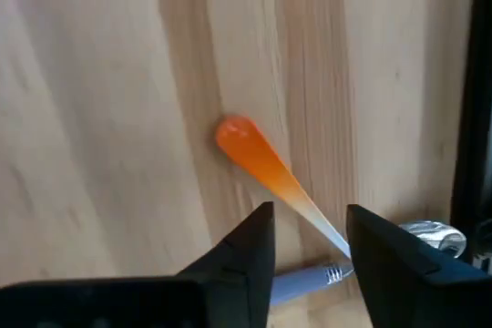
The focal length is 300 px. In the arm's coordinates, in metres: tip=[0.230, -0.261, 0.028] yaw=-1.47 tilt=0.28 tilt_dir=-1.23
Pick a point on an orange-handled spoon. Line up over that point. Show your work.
Orange-handled spoon: at (266, 178)
Where the gripper would land: (293, 183)
Offset right in the picture ≈ -0.013 m
Offset up in the picture ≈ 0.004 m
Picture right, in the arm's axes = (cos(yaw), sin(yaw)) = (cos(-1.47), sin(-1.47)) = (0.101, -0.995)
Picture up, in the arm's axes = (-sin(yaw), cos(yaw)) = (0.995, 0.101)
Move = offset right × picture right + offset up × picture up = -0.013 × (0.101, -0.995) + 0.004 × (0.995, 0.101) = (0.003, 0.013) m
Goal = tip + move = (0.230, -0.261) + (0.003, 0.013) = (0.233, -0.248) m
Distance to move = √(0.003² + 0.013²) = 0.013 m
Lined up already (within 0.02 m)? 0.013 < 0.02, so yes
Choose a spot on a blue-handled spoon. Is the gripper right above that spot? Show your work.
Blue-handled spoon: at (299, 280)
Where the gripper would land: (293, 183)
Offset right in the picture ≈ 0.004 m
Offset up in the picture ≈ -0.055 m
Picture right, in the arm's axes = (cos(yaw), sin(yaw)) = (cos(-1.47), sin(-1.47)) = (0.101, -0.995)
Picture up, in the arm's axes = (-sin(yaw), cos(yaw)) = (0.995, 0.101)
Move = offset right × picture right + offset up × picture up = 0.004 × (0.101, -0.995) + (-0.055) × (0.995, 0.101) = (-0.054, -0.010) m
Goal = tip + move = (0.230, -0.261) + (-0.054, -0.010) = (0.176, -0.271) m
Distance to move = √((-0.054)² + (-0.010)²) = 0.055 m
Lined up (within 0.02 m)? 0.055 ≥ 0.02, so no
